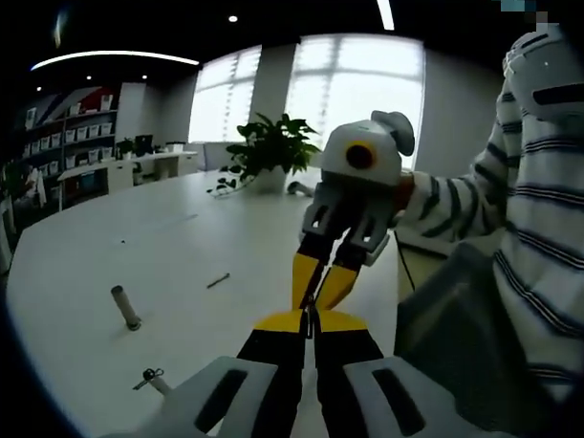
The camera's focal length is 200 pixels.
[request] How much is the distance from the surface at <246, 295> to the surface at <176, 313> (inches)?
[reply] 4.6 in
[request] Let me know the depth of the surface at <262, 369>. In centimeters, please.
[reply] 5.5 cm
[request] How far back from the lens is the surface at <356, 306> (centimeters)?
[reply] 29.3 cm
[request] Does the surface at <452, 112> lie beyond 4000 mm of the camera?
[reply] no
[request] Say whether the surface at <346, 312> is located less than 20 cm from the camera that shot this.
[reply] no
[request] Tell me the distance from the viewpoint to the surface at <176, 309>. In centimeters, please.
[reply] 24.2 cm
